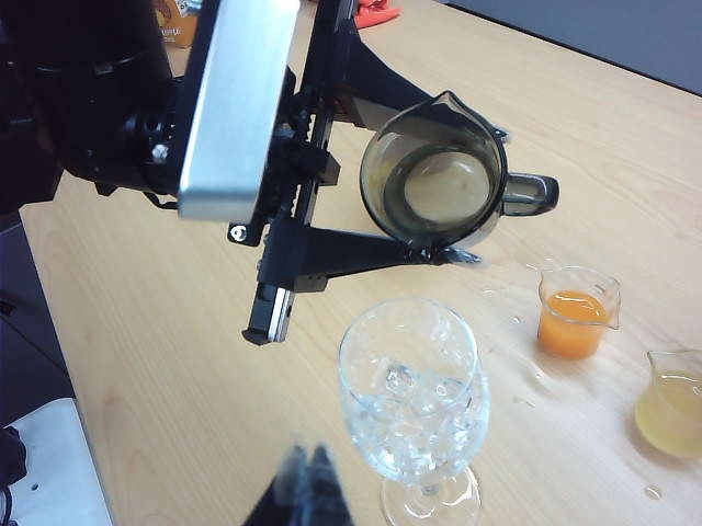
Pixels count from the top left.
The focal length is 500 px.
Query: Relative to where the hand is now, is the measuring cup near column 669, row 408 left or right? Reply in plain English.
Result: To bring the tool in line with the measuring cup near column 669, row 408, nudge it right.
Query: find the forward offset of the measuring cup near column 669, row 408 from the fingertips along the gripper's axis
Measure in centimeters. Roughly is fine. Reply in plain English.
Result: The forward distance from the fingertips along the gripper's pointing direction to the measuring cup near column 669, row 408 is 19cm.
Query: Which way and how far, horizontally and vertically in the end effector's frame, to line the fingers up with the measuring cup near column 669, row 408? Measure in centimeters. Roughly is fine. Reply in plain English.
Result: To center the measuring cup near column 669, row 408 on the tool axis, the gripper moves 23cm right and 19cm down.
